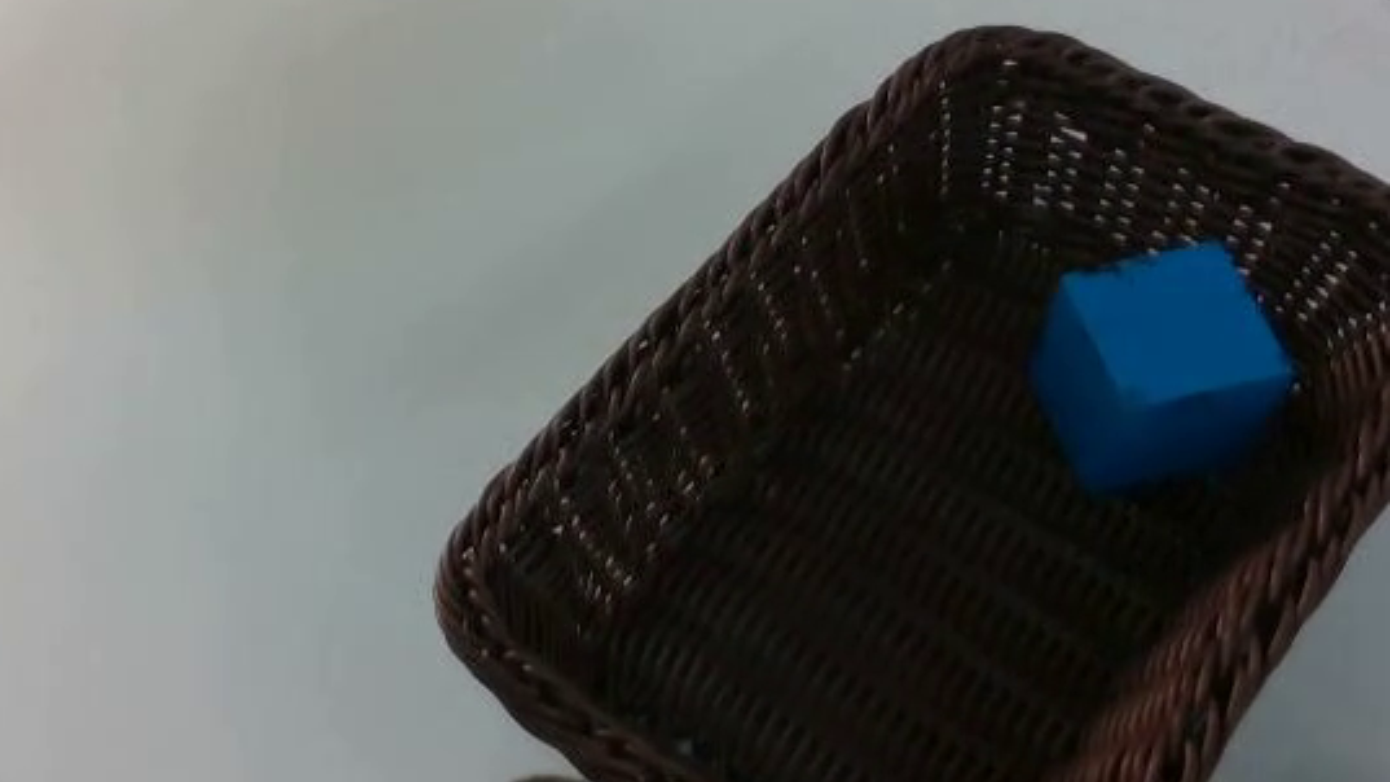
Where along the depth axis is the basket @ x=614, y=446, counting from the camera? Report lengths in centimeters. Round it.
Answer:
46 centimeters.
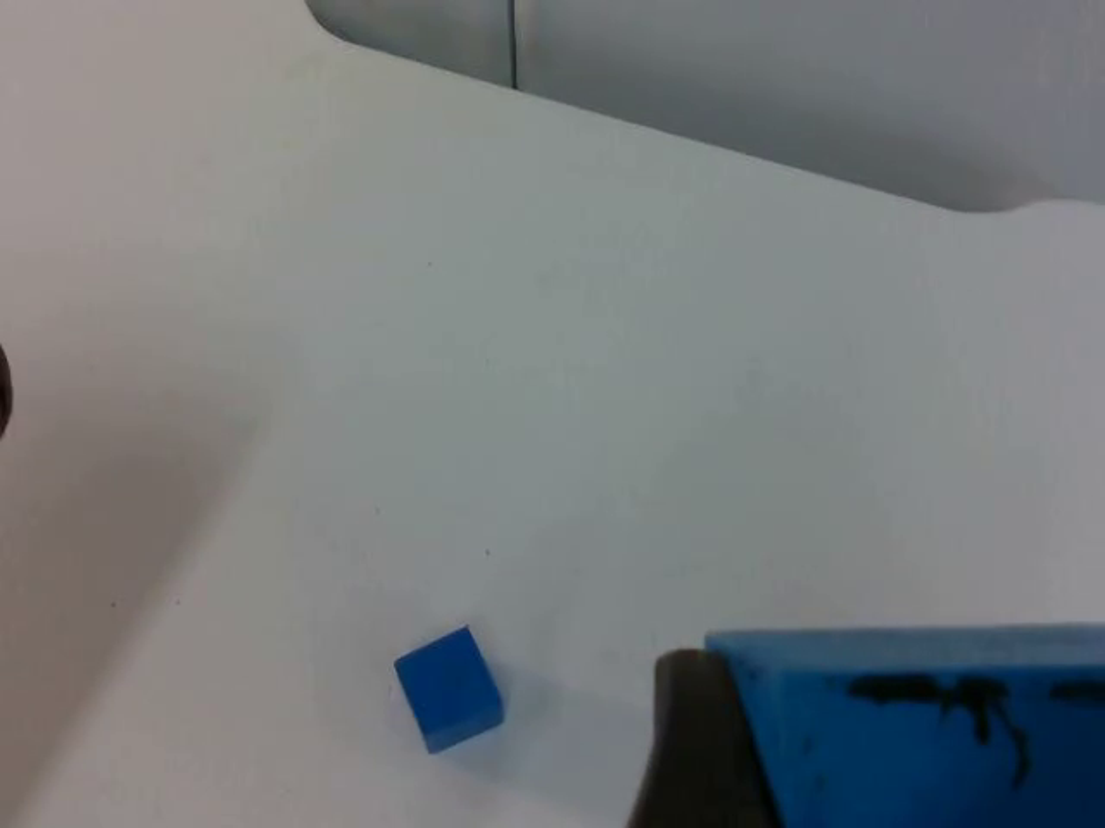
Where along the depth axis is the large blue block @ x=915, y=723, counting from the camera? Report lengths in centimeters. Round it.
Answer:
8 centimeters.
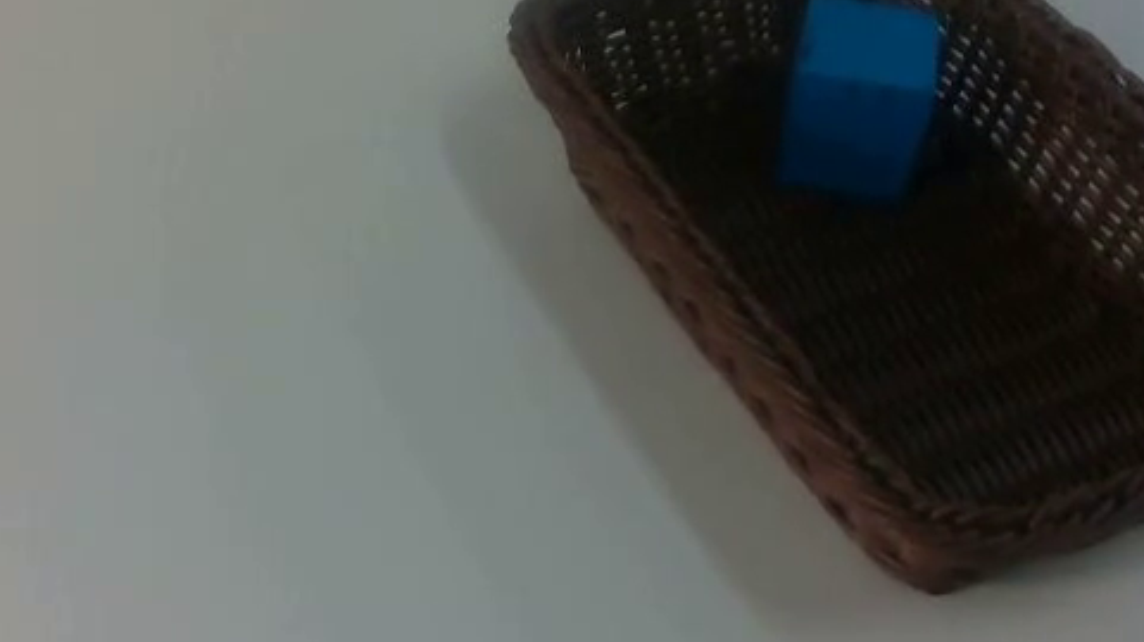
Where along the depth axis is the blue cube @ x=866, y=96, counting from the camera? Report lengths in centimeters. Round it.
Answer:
52 centimeters.
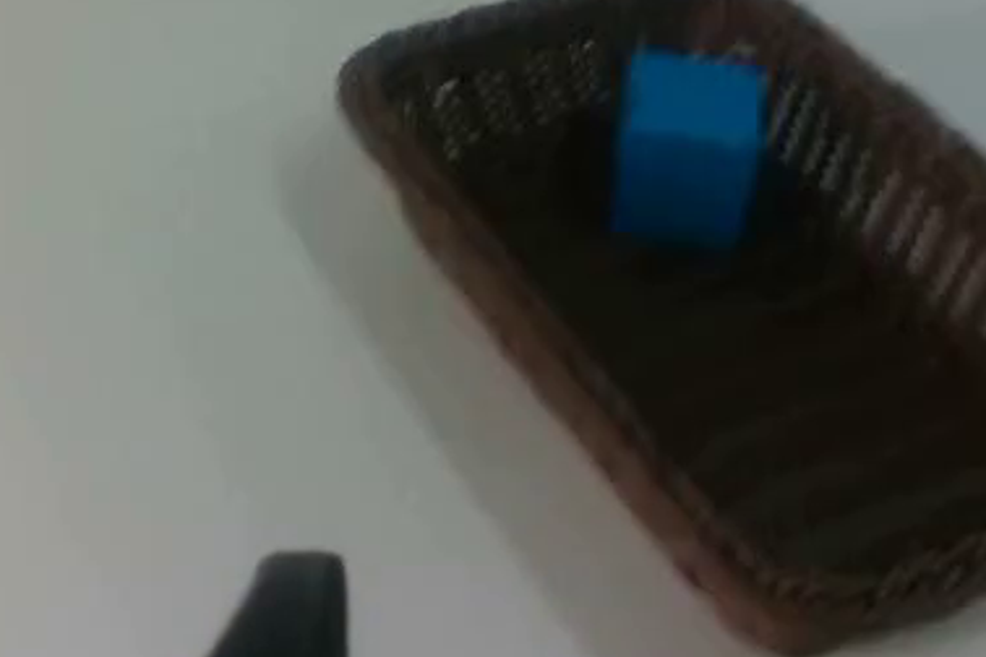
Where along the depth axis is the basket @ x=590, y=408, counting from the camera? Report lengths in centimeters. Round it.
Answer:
49 centimeters.
